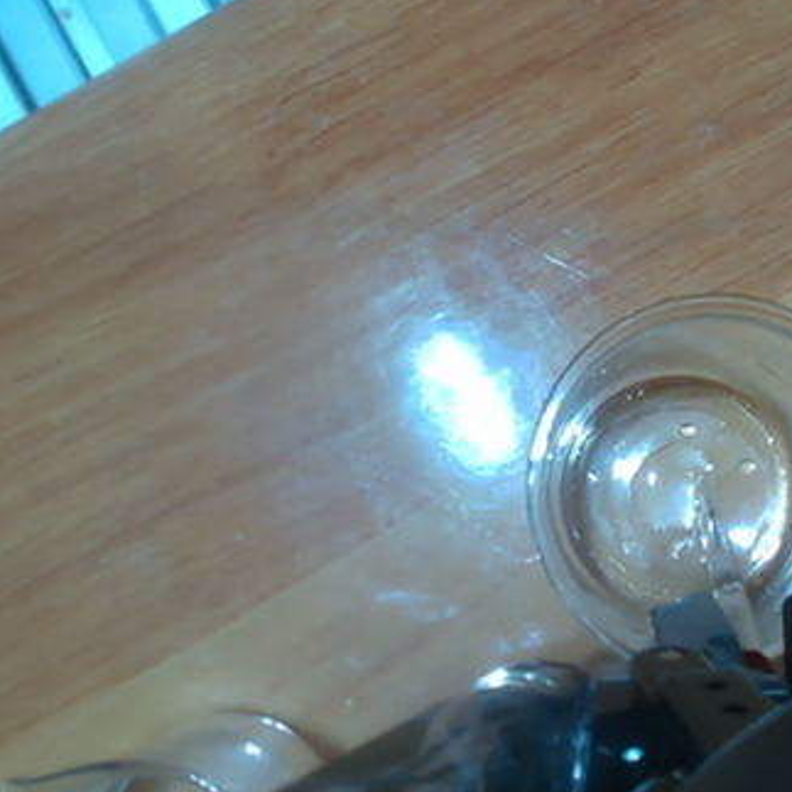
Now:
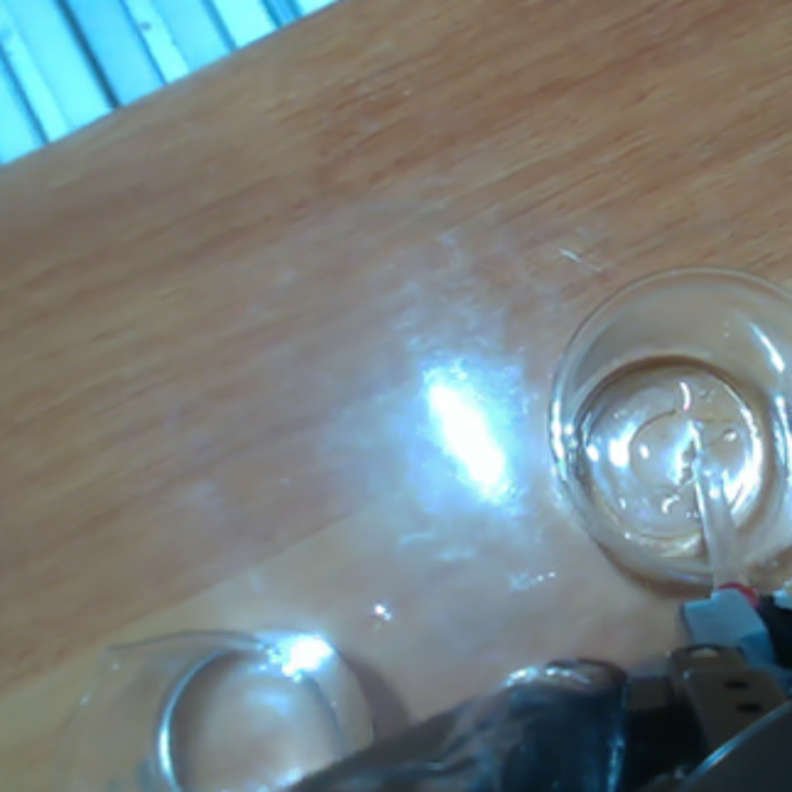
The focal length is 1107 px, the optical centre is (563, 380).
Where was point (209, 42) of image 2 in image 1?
[136, 30]
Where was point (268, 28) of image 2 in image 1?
[202, 10]
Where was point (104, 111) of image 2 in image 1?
[18, 115]
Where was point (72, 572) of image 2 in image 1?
[1, 648]
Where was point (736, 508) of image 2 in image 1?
[757, 552]
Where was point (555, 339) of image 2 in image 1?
[543, 360]
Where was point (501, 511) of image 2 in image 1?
[487, 561]
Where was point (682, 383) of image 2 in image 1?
[693, 408]
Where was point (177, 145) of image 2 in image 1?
[102, 151]
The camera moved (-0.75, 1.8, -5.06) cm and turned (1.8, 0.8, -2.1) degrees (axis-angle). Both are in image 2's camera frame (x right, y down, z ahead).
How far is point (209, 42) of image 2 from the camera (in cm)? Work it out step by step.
Same point in image 1: (136, 30)
Lens distortion: small
Without the rotation = (136, 30) rotated by (-1.8, -0.8, 2.1) degrees = (135, 51)
Parallax in x = 135 - 209 = -74 px
Pixels from centre = 135 - 563 = -428 px
Depth = (focal length · move right - pixels from centre · move ahead) / parallax = (1107 · (-0.75) - (-428) · (-5.06)) / (-74) = (-830.25 - 2165.68) / (-74) = -2995.93 / (-74) = 40.5 cm
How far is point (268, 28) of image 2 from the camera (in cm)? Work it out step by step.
Same point in image 1: (202, 10)
Lens distortion: small
Without the rotation = (202, 10) rotated by (-1.8, -0.8, 2.1) degrees = (202, 34)
Parallax in x = 202 - 268 = -66 px
Pixels from centre = 202 - 563 = -361 px
Depth = (focal length · move right - pixels from centre · move ahead) / parallax = (1107 · (-0.75) - (-361) · (-5.06)) / (-66) = (-830.25 - 1826.66) / (-66) = -2656.91 / (-66) = 40.3 cm
